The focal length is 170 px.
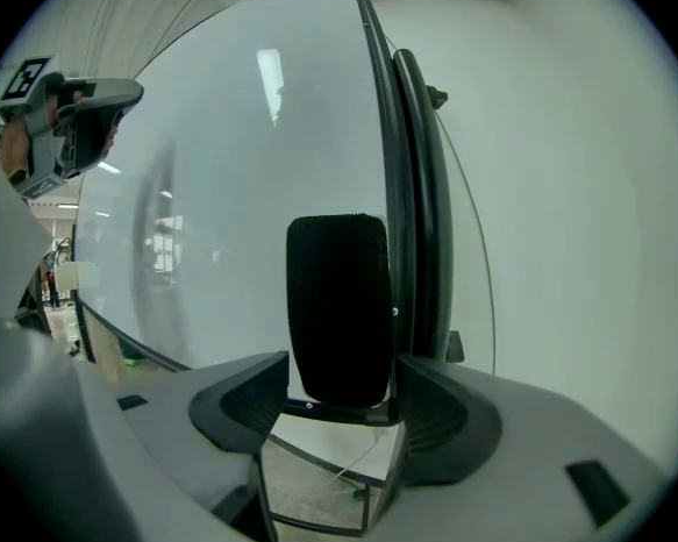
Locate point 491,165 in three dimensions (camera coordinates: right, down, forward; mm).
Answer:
(383, -260, 313)

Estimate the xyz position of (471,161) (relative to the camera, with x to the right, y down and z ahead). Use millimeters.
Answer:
(328, -269, 325)

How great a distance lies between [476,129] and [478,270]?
38.3cm

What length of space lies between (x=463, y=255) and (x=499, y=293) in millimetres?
130

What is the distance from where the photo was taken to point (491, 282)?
1.048 ft

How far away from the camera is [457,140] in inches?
13.04

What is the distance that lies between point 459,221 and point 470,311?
0.199 meters

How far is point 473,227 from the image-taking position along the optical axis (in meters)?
0.327

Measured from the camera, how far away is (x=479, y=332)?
12.69 inches

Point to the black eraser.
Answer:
[337,307]

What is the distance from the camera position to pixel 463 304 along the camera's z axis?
33.2 centimetres

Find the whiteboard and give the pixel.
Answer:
(236, 220)

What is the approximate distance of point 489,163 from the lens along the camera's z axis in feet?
1.030

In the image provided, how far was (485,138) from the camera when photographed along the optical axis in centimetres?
31.1

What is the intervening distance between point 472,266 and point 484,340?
0.173 metres

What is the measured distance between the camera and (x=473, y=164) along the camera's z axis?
0.324 metres
